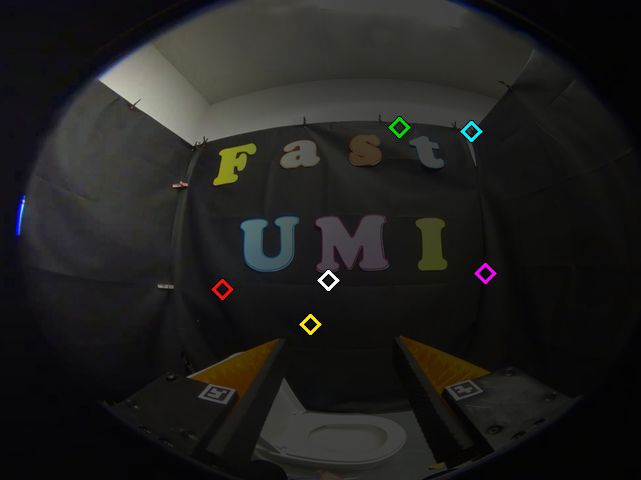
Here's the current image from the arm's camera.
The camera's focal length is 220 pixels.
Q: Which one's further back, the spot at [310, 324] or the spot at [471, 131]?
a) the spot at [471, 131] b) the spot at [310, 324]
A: a
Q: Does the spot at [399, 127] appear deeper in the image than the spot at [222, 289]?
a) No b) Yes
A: b
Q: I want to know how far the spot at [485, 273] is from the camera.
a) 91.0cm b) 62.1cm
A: a
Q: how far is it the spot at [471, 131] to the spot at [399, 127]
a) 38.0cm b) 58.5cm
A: b
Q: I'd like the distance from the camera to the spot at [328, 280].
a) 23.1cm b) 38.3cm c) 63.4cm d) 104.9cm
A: d
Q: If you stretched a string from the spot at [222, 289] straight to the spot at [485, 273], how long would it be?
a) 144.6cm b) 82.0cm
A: a
